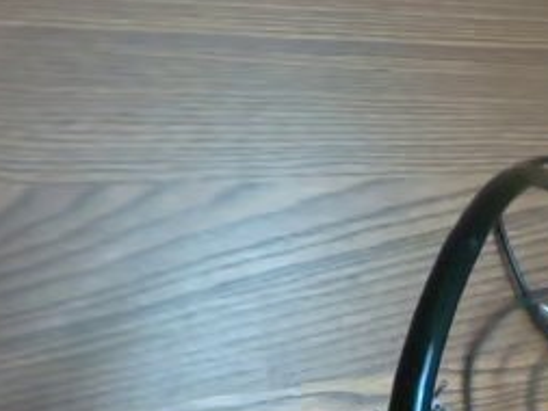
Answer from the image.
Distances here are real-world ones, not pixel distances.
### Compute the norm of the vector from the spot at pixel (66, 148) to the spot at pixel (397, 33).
21.9 cm

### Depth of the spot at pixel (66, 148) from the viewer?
40.1 cm

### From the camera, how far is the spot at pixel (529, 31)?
49.5 cm

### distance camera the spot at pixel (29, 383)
37.1 cm

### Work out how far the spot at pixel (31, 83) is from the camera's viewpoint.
40.4 cm

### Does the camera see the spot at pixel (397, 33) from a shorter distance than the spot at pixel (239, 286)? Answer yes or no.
no

